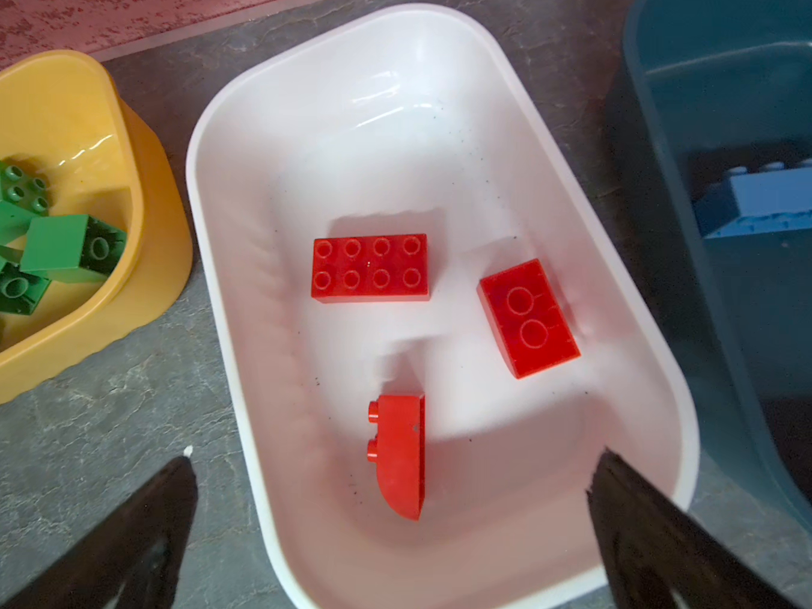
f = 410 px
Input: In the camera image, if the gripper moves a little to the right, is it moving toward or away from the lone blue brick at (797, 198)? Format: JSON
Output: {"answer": "toward"}
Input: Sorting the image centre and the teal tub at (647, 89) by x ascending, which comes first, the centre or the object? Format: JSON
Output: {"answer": "the centre"}
